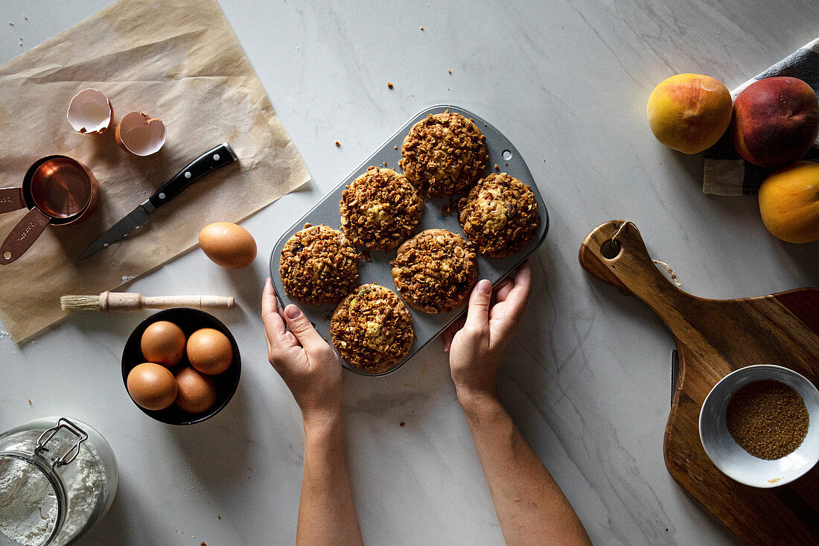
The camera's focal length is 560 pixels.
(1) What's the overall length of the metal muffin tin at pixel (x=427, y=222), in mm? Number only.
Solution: 262
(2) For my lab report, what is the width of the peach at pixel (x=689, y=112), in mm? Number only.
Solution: 81
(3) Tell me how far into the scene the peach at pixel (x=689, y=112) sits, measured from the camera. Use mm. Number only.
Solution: 533
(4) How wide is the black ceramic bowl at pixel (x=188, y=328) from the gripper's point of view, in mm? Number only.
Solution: 115
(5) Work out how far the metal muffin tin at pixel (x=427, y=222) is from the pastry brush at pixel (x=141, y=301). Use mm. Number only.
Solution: 300
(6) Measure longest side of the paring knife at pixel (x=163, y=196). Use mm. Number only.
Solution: 189
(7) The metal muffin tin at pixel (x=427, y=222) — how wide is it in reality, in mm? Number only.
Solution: 175
